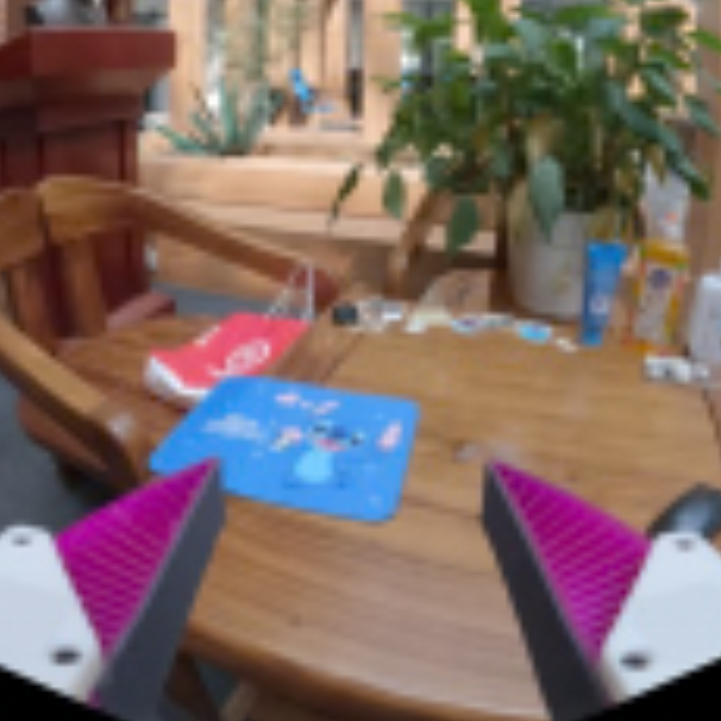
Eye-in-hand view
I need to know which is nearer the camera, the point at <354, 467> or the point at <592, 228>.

the point at <354, 467>

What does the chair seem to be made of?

Wood

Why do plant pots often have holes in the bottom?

To let extra water drain

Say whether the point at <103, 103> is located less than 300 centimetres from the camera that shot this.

yes

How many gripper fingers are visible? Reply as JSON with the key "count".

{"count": 2}

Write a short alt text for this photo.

A robot gripper reaches over a wooden table holding a blue cartoon mat, a red and white bag, bottles and a leafy plant.

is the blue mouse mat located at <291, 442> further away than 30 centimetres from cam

yes

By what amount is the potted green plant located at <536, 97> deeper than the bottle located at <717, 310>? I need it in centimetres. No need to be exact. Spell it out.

thirty-four centimetres

